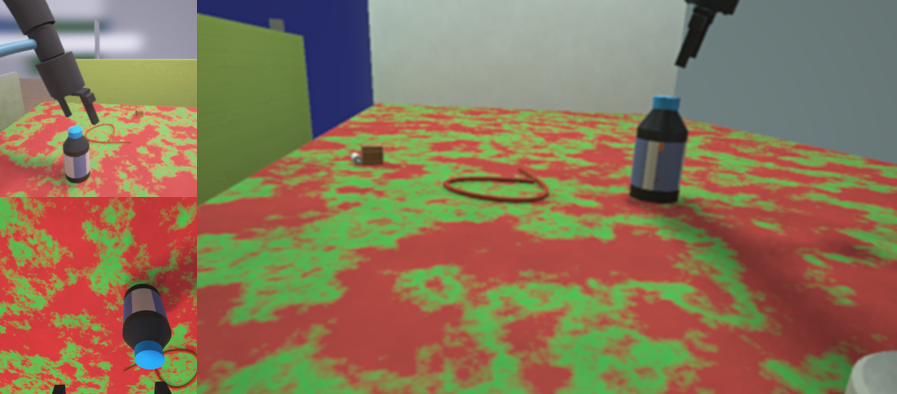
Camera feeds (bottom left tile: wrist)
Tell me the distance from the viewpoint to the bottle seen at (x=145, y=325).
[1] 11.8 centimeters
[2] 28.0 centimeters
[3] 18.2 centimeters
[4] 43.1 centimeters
[3] 18.2 centimeters
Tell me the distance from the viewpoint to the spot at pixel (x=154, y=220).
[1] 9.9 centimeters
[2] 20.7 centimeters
[2] 20.7 centimeters
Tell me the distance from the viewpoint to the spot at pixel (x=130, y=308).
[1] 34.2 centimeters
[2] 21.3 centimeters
[2] 21.3 centimeters
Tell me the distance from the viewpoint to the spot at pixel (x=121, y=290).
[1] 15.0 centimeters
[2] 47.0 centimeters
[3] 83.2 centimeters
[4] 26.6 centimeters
[4] 26.6 centimeters
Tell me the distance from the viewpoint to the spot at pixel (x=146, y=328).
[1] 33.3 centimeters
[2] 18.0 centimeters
[2] 18.0 centimeters
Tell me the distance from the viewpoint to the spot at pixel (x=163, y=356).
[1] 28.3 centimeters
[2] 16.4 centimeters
[2] 16.4 centimeters
